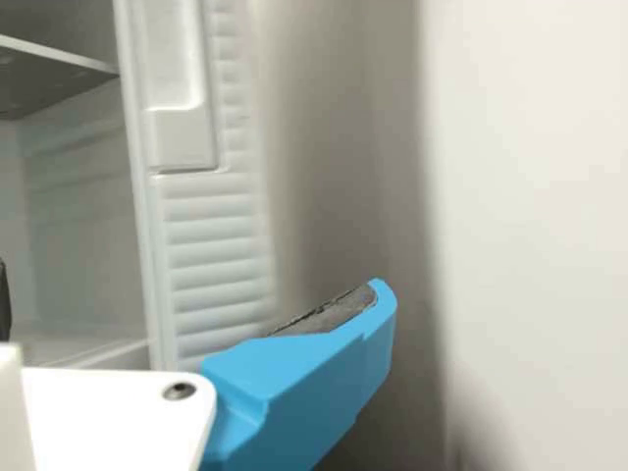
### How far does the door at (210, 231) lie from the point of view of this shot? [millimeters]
Maybe 146 mm.

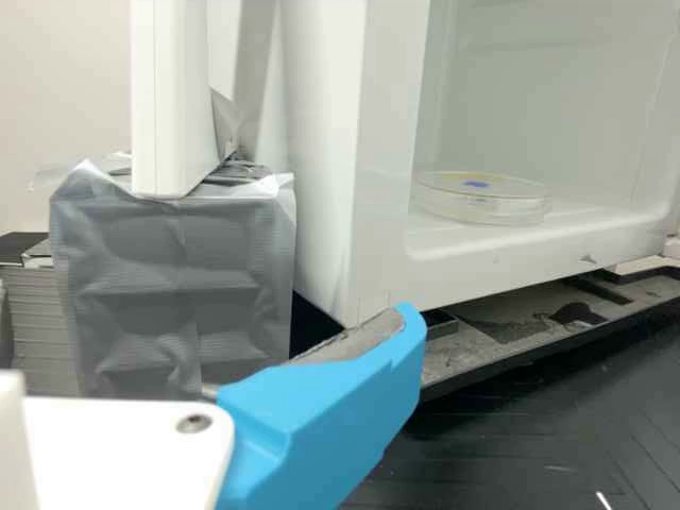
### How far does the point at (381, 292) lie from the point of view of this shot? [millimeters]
Maybe 218 mm.

